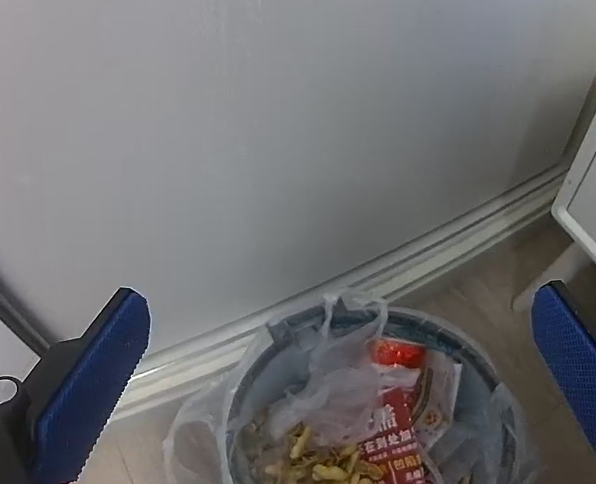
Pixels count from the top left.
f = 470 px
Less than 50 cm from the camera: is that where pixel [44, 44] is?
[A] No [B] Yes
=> [B]
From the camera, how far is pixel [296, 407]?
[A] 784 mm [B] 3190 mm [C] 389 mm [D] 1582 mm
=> [C]
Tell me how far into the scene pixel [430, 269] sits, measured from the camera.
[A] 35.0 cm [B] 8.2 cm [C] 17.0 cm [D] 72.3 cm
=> [D]
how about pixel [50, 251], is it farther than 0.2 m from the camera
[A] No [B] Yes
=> [B]
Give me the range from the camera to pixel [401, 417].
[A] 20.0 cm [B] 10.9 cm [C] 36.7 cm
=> [C]
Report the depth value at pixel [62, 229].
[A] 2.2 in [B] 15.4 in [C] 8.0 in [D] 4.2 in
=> [B]
